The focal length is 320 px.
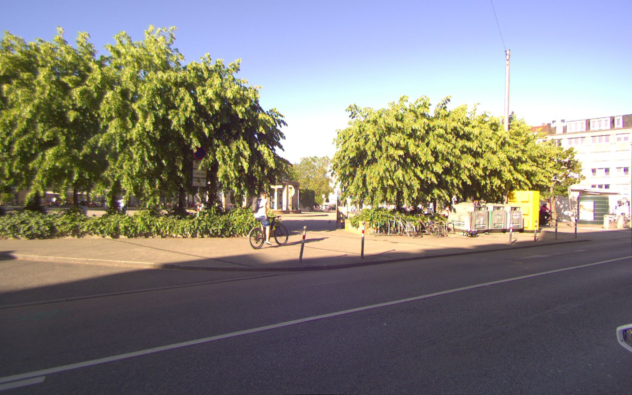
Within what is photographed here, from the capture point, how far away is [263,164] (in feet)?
46.5

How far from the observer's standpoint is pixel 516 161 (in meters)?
20.0

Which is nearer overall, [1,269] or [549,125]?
[1,269]

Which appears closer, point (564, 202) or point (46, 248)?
point (46, 248)

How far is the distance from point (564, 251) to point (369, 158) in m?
8.84

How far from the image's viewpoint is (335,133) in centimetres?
1735

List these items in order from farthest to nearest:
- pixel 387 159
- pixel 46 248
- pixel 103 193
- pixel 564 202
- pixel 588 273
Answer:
pixel 564 202 > pixel 387 159 > pixel 103 193 > pixel 46 248 > pixel 588 273

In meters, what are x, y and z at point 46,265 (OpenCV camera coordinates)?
(-6.50, 1.51, 7.74)

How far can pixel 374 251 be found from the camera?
10.4 metres

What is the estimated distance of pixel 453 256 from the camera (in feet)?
32.7

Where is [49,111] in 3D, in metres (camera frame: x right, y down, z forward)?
(-9.31, -2.95, 11.21)

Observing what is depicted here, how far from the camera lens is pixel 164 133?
1261 centimetres

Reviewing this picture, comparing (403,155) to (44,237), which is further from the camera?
(403,155)

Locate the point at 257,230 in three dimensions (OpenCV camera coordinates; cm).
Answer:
(-205, 99, 1098)

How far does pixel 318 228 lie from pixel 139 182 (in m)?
8.45

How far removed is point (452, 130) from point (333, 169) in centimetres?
674

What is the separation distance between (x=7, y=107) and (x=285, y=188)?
25097mm

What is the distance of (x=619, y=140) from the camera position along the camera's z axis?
63.2 meters

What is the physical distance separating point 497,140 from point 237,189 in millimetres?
15205

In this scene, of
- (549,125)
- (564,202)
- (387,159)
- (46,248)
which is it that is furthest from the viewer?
(549,125)

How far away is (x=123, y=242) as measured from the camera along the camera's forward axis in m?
11.0

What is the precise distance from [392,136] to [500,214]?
26.4 ft

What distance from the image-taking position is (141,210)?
45.1 feet
